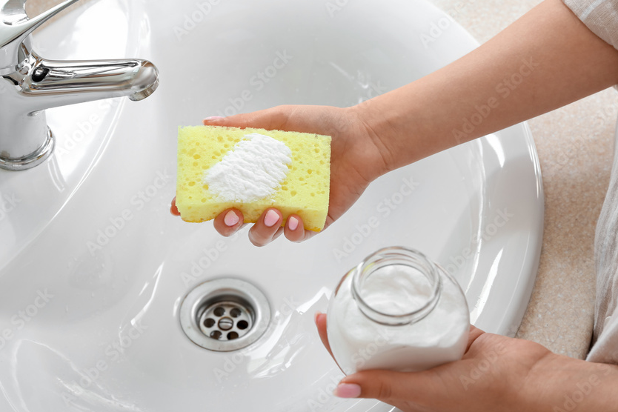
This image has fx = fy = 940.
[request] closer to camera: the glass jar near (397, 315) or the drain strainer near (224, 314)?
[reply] the glass jar
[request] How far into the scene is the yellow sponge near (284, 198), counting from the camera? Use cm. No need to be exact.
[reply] around 66 cm
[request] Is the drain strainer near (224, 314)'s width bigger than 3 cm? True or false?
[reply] true
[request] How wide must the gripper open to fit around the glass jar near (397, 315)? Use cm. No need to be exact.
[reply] around 8 cm
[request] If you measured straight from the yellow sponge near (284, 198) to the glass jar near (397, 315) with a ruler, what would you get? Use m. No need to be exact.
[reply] around 0.16 m
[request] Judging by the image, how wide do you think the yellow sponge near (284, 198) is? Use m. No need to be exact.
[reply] around 0.07 m
